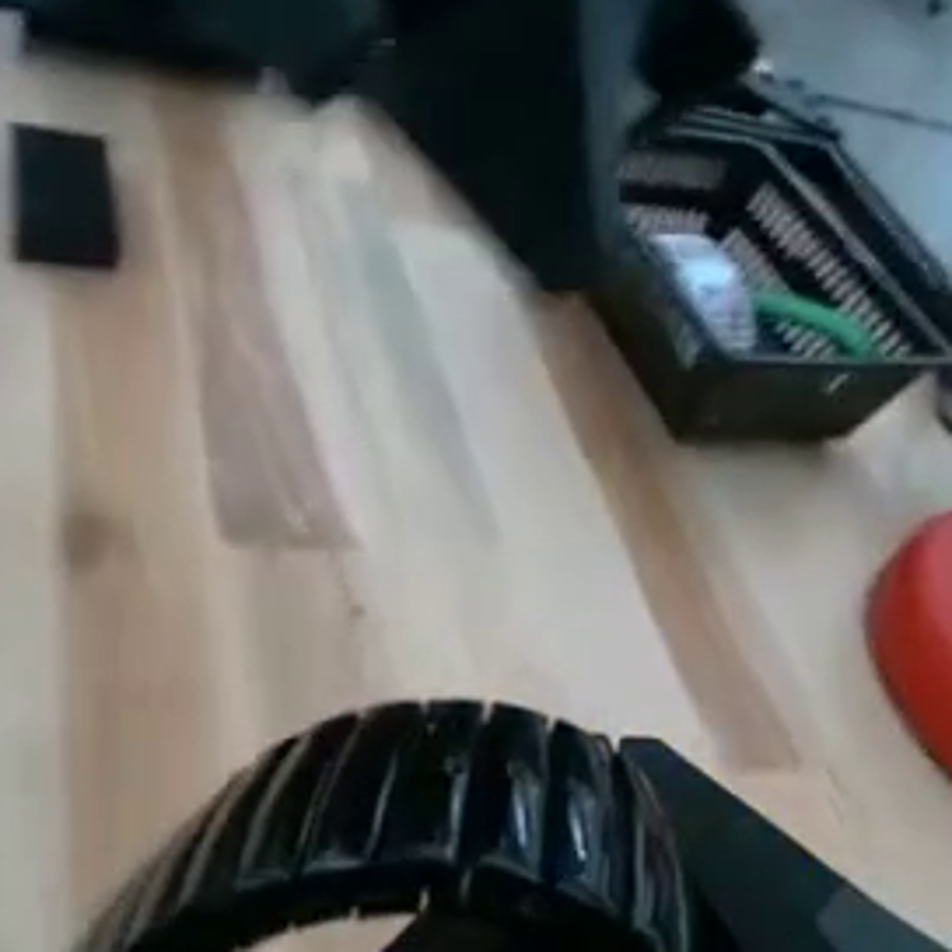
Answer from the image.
Measured from the camera, the small black block at (61, 162) is thirty-nine centimetres away.
From the image, the width of the small black block at (61, 162) is estimated at three centimetres.
